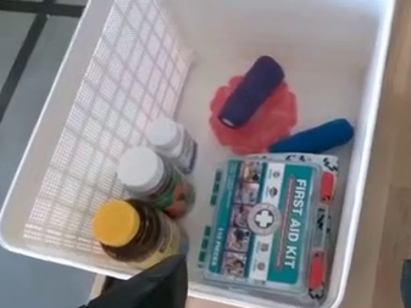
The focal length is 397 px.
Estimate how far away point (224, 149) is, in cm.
55.8
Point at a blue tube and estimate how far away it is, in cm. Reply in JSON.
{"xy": [312, 136], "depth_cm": 51.0}
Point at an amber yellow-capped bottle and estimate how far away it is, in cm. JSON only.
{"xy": [127, 225], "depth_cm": 40.6}
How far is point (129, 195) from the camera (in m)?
0.49
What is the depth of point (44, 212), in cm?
37.7
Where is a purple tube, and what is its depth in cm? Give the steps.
Pixel: (256, 82)
Opposite edges: (226, 123), (276, 62)
Apparent size = sqrt((276 - 226)^2 + (123 - 62)^2) = 79 px
True size: about 10.7 cm
Depth = focal length * true size / apparent size = 397 * 10.7 / 79 = 53.8 cm
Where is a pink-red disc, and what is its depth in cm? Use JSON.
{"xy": [276, 115], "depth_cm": 53.4}
